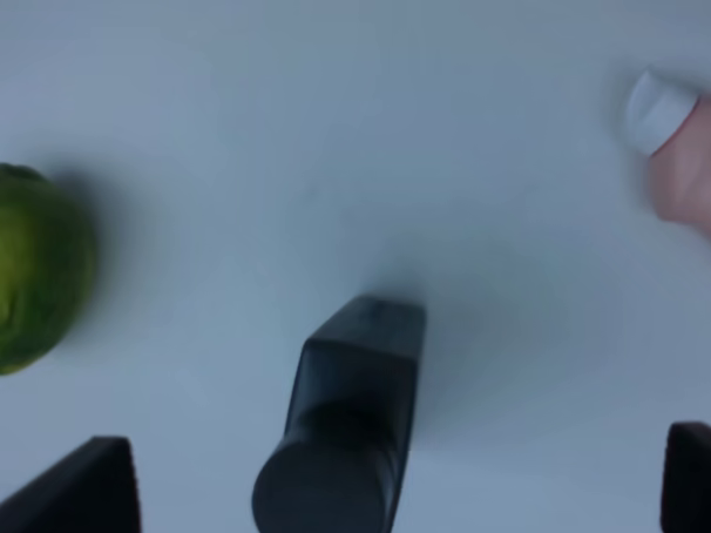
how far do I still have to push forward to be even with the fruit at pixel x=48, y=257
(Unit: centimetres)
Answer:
The fruit at pixel x=48, y=257: 15.3 cm.
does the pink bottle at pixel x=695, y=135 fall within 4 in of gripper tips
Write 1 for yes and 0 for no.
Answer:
0
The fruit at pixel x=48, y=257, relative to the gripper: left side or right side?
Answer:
My answer: left.
